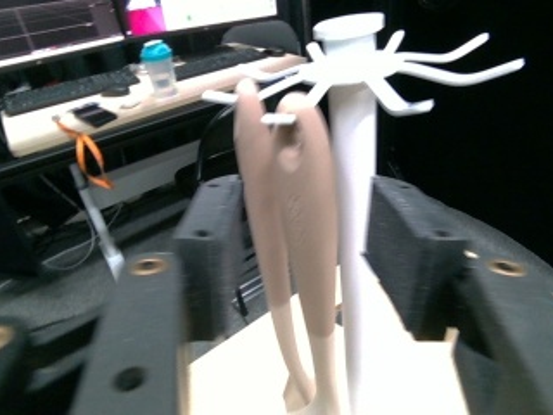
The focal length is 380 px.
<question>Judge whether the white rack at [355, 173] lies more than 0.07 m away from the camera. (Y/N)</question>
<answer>Y</answer>
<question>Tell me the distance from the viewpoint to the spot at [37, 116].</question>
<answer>I'd say 1.163 m.</answer>
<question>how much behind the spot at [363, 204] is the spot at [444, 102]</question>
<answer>1.195 m farther.</answer>
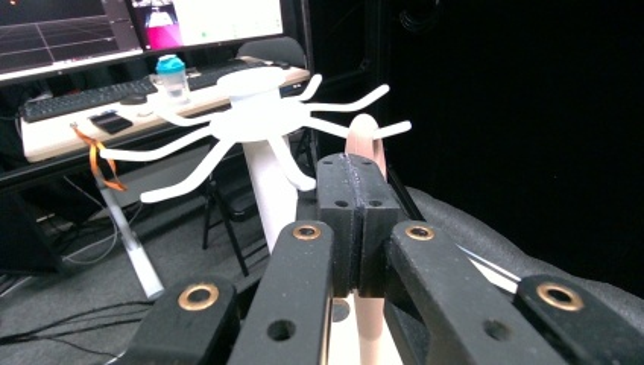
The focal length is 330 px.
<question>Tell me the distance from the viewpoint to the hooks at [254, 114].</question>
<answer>0.122 m or so.</answer>
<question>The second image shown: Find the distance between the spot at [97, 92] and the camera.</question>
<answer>The spot at [97, 92] sits about 1.294 m away.</answer>
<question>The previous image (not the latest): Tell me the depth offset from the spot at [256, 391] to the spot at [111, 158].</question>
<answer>Looks like 1.178 m.</answer>
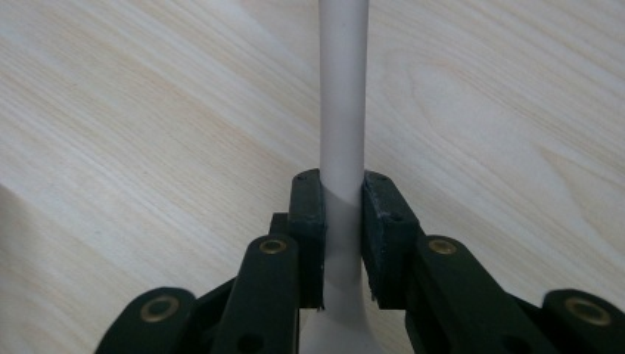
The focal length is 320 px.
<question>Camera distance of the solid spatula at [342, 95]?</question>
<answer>0.086 m.</answer>
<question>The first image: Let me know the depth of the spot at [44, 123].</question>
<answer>Estimated at 1.103 m.</answer>
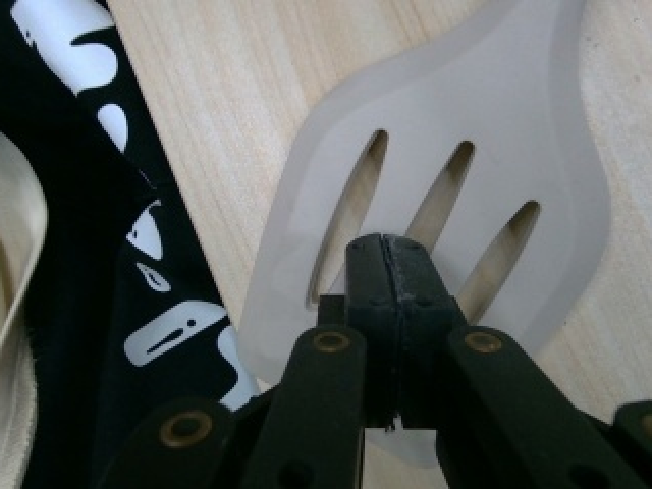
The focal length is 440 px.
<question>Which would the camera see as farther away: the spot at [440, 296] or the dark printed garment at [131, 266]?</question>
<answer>Looks like the dark printed garment at [131, 266].</answer>
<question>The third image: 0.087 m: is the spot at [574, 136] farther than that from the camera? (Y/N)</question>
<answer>Y</answer>
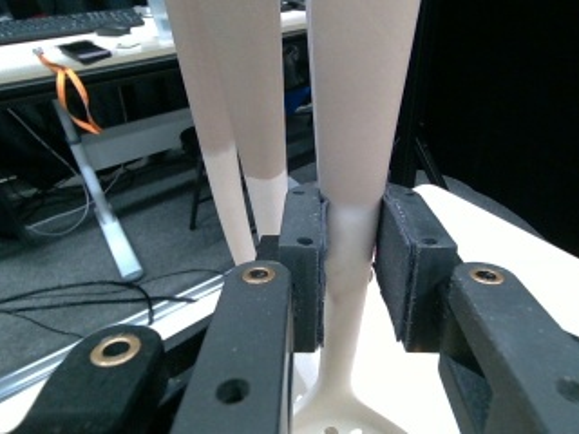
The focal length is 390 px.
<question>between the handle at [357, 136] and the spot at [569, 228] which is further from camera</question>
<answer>the spot at [569, 228]</answer>
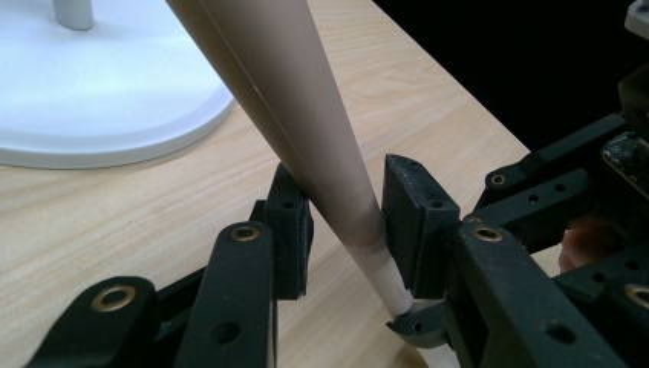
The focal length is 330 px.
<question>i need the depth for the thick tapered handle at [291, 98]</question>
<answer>Maybe 0.066 m.</answer>
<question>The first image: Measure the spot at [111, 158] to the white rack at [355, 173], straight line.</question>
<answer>My estimate is 1.680 m.</answer>
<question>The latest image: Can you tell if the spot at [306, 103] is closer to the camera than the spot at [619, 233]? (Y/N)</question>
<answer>Y</answer>
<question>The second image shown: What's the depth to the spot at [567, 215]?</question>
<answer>1.154 m.</answer>
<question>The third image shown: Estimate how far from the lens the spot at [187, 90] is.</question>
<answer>0.149 m from the camera.</answer>
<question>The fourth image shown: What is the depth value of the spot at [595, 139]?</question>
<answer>The depth is 0.106 m.</answer>
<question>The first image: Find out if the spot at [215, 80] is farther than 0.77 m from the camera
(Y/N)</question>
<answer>Y</answer>
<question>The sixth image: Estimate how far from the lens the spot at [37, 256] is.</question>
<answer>Somewhere near 0.138 m.</answer>
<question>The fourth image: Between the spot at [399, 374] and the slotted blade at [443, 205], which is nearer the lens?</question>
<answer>The spot at [399, 374] is nearer.</answer>
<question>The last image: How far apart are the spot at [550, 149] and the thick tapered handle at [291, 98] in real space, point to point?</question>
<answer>approx 0.124 m</answer>
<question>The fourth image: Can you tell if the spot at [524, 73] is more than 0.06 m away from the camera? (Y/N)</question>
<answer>Y</answer>
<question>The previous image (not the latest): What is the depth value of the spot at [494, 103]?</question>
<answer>Close to 1.282 m.</answer>
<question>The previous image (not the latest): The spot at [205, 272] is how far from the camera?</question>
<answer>Depth: 1.469 m.</answer>
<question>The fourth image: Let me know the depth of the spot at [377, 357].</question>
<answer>Close to 0.076 m.</answer>
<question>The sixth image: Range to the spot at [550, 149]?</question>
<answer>It's roughly 0.138 m from the lens.</answer>
